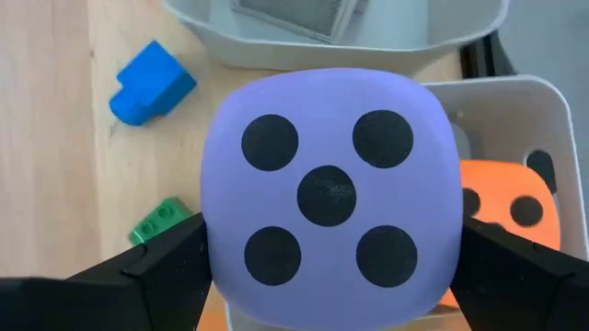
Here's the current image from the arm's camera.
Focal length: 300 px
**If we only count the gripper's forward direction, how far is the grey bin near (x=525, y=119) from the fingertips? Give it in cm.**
About 9.1cm, forward only.

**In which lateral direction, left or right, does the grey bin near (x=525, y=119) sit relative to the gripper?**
It's right for the grey bin near (x=525, y=119).

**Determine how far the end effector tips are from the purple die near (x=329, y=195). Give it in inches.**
It's 1.1in.

